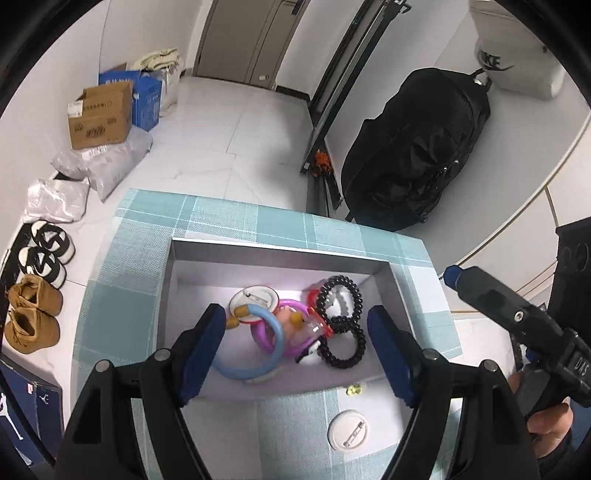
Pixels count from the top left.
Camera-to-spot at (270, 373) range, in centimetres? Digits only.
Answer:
15.7
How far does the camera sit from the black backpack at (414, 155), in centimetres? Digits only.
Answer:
37.3
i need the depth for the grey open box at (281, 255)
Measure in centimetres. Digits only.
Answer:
16.4
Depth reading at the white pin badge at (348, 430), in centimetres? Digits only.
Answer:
14.7
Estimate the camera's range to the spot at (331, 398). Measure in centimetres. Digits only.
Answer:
16.4
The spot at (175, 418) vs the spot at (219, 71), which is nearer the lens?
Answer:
spot at (175, 418)
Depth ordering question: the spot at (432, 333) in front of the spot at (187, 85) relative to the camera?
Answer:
Yes.
